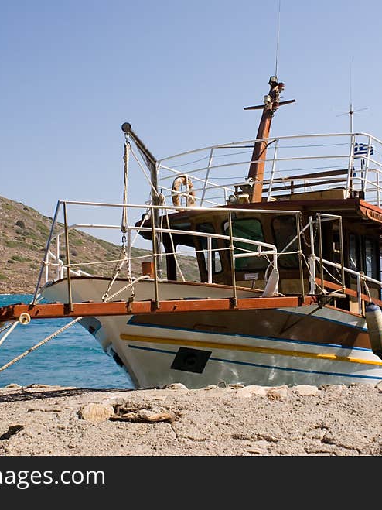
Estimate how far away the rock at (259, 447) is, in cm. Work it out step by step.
Endpoints: (245, 448), (268, 448)
Actual size ~ 18.0 cm
Size in the image = 268 - 245 = 23 px
Focal length ~ 580 px
Distance from the camera = focal length * actual size / size in the image = 580 * 18.0 / 23 = 453.9 cm
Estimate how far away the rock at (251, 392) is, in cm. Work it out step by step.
Endpoints: (235, 392), (267, 390)
Actual size ~ 36.0 cm
Size in the image = sqrt((267 - 235)**2 + (392 - 390)**2) = 32 px
Distance from the camera = focal length * actual size / size in the image = 580 * 36.0 / 32 = 652.5 cm
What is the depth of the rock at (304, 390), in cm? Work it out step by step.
Endpoints: (291, 389), (318, 389)
Actual size ~ 31.1 cm
Size in the image = 318 - 291 = 27 px
Distance from the camera = focal length * actual size / size in the image = 580 * 31.1 / 27 = 668.1 cm
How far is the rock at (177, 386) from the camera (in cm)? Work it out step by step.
Endpoints: (164, 387), (187, 387)
Actual size ~ 30.7 cm
Size in the image = 187 - 164 = 23 px
Distance from the camera = focal length * actual size / size in the image = 580 * 30.7 / 23 = 774.2 cm
